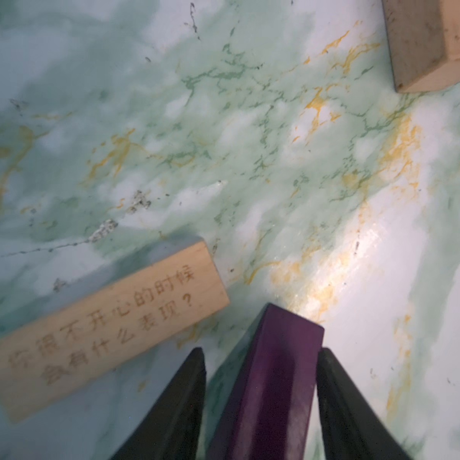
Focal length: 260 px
Which object has less sideways clearance from the picture's right border, the engraved tan block at pixel (102, 326) or the dark purple brick at pixel (269, 382)?
The dark purple brick.
If a robot mixed up left and right and fetched what it thought was the left one of the engraved tan block at pixel (102, 326) and the dark purple brick at pixel (269, 382) in this image, which would it bring, the engraved tan block at pixel (102, 326) or the dark purple brick at pixel (269, 382)?
The dark purple brick.
